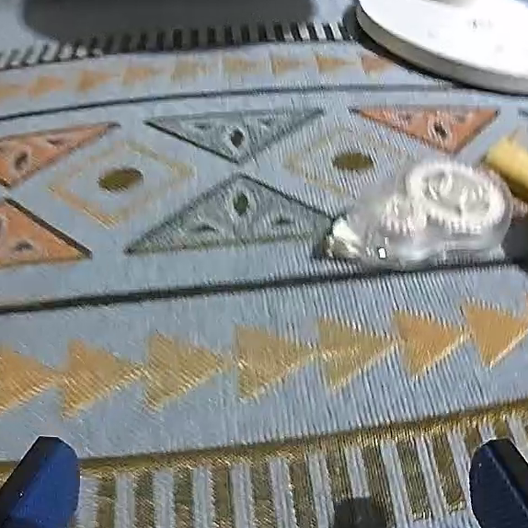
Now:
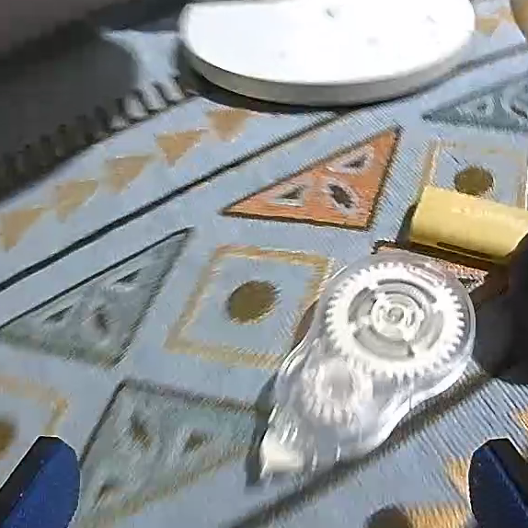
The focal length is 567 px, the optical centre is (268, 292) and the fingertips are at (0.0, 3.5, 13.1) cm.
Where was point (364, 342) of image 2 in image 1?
[430, 196]
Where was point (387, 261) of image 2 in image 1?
[461, 165]
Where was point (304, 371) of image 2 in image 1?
[380, 197]
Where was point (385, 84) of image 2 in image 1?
[497, 77]
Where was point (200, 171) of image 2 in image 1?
[342, 83]
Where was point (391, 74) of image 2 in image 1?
[504, 71]
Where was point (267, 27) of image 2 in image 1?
[424, 13]
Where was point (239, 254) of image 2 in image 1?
[354, 135]
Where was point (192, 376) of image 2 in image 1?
[293, 187]
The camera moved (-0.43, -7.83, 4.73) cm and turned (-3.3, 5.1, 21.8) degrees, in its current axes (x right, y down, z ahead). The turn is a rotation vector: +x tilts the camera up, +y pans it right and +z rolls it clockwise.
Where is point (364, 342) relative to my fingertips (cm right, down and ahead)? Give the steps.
In image 1: (430, 196)
Lens distortion: small
Without the rotation = (430, 196) rotated by (3.3, -5.1, -21.8) degrees = (327, 121)
Shift in y = 121 − 342 = -221 px
Pixels from centre = 121 − 292 = -171 px
Depth = (focal length × move down − pixels from centre × move ahead) ÷ shift = (567 × (-7.83) − (-171) × 4.73) ÷ (-221) = (-4439.61 − (-808.83)) ÷ (-221) = -3630.78 ÷ (-221) = 16.4 cm
Right of the camera = (x − centre x) × depth ÷ focal length = (364 − 268) × 16.4 ÷ 567 = 2.8 cm
Down from the camera = (y − centre y) × depth ÷ focal length = (342 − 292) × 16.4 ÷ 567 = 1.4 cm
Offset = (right, down, depth) − fingertips = (2.8, 1.4, 16.4) − (0.0, 3.5, 13.1) = (2.8, -2.1, 3.3) cm
Between the fingers? no
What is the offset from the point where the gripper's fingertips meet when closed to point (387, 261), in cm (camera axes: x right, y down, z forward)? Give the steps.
In image 1: (461, 165)
Lens distortion: too large to triangulate
Depth ≈ 17.4 cm
Right of the camera = (x − centre x) × depth ÷ focal length = (387 − 268) × 17.4 ÷ 567 = 3.7 cm
Down from the camera = (y − centre y) × depth ÷ focal length = (261 − 292) × 17.4 ÷ 567 = -1.0 cm
Offset = (right, down, depth) − fingertips = (3.7, -1.0, 17.4) − (0.0, 3.5, 13.1) = (3.7, -4.5, 4.3) cm
Between the fingers? no
